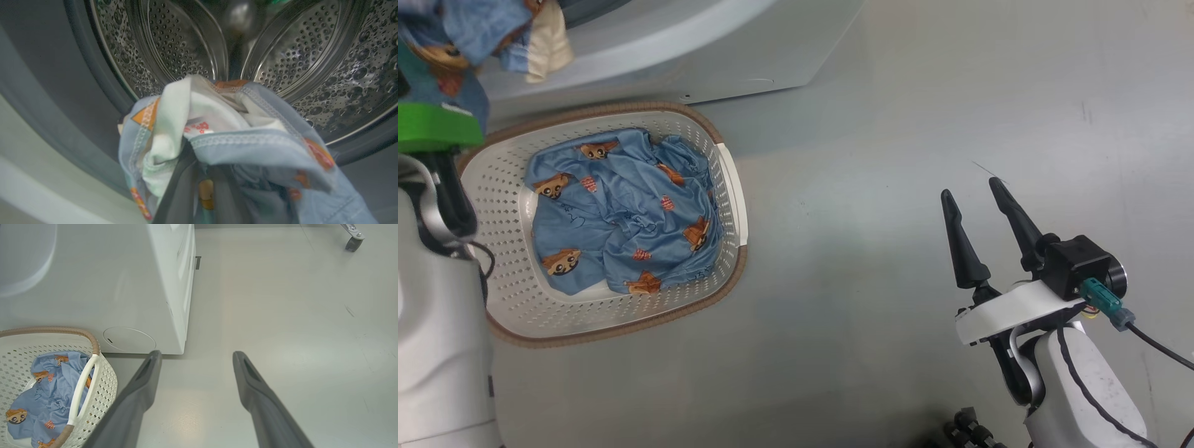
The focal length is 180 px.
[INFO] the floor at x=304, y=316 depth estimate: 50.1 cm
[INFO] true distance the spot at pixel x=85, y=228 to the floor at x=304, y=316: 51.6 cm
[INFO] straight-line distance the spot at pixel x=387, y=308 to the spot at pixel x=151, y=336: 63.5 cm
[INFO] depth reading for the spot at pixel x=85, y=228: 18.1 cm
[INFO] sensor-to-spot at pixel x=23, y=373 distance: 38.6 cm
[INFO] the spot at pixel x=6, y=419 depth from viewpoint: 32.5 cm
